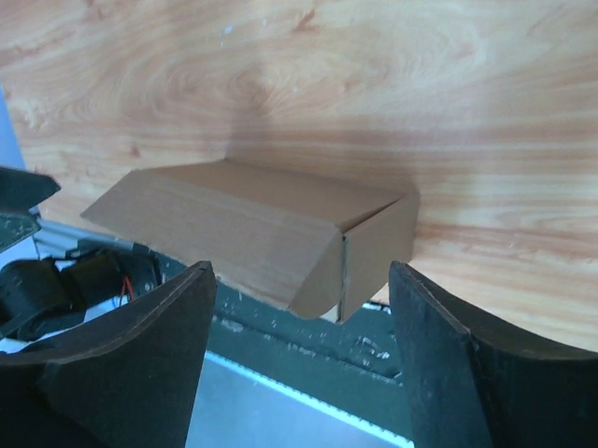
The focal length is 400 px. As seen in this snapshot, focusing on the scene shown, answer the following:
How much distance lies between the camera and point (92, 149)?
505 mm

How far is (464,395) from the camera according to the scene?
0.248ft

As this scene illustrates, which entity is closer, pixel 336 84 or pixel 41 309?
pixel 336 84

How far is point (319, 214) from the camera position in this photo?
0.208 meters

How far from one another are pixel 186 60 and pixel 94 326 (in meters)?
0.319

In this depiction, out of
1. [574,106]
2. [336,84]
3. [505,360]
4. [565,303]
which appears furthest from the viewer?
[336,84]

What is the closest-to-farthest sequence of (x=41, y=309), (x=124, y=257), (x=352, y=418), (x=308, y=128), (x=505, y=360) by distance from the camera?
(x=505, y=360)
(x=308, y=128)
(x=352, y=418)
(x=41, y=309)
(x=124, y=257)

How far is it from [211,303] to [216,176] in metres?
0.156

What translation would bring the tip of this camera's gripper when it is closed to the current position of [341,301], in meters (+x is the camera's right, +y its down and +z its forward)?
(0.027, 0.024, 0.060)

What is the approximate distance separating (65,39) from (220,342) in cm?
39.2

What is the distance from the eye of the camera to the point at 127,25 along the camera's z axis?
38.5 centimetres

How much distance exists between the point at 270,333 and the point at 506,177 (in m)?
0.259

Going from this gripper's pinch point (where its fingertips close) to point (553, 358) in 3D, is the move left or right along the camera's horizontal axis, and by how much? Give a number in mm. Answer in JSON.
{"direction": "right", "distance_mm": 36}

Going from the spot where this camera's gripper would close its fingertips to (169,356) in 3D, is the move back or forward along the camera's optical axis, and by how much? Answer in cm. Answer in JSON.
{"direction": "back", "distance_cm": 5.2}

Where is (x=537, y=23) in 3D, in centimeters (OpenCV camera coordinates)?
(11.7, -9.9, 19.4)

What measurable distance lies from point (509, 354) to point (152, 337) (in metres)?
0.069

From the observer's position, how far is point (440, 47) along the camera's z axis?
223mm

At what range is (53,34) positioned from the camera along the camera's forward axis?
47.3 centimetres

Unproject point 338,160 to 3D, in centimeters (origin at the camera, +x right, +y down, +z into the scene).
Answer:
(2.9, -4.6, 28.9)

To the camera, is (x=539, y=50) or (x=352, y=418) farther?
(x=352, y=418)

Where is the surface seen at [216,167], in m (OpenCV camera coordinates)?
(-0.064, -0.044, 0.313)

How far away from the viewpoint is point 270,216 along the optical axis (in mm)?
212

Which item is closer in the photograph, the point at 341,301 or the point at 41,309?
the point at 341,301

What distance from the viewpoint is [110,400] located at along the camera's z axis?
6.9 cm

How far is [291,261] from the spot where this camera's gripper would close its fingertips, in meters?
0.038

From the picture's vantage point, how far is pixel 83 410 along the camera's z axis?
6.1cm

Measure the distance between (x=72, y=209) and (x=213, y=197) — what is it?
46.1cm
